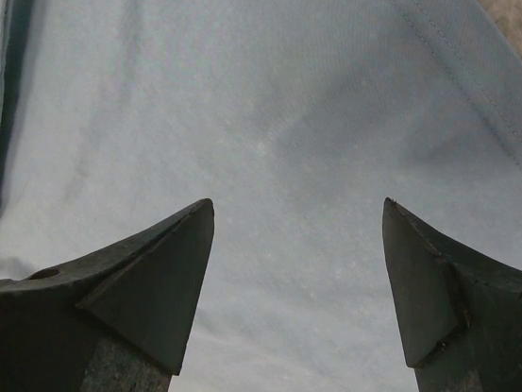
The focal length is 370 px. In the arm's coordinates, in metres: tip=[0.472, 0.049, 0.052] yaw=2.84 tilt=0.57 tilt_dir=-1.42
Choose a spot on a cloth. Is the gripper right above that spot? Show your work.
Cloth: pixel (296, 82)
Spot straight below the gripper: (320, 175)
Error right in the image ≈ -0.011 m
Error up in the image ≈ 0.044 m
Image right, in the arm's axes = (cos(yaw), sin(yaw)) = (cos(2.84), sin(2.84)) = (-0.955, 0.297)
Image up, in the arm's axes = (-sin(yaw), cos(yaw)) = (-0.297, -0.955)
Move = error right * image right + error up * image up = -0.011 * (-0.955, 0.297) + 0.044 * (-0.297, -0.955) = (-0.003, -0.045) m
Target = tip + move = (0.472, 0.049) + (-0.003, -0.045) = (0.469, 0.004) m
Distance to move = sqrt((-0.003)^2 + (-0.045)^2) = 0.045 m
Lined up (within 0.02 m)? 0.045 >= 0.02, so no
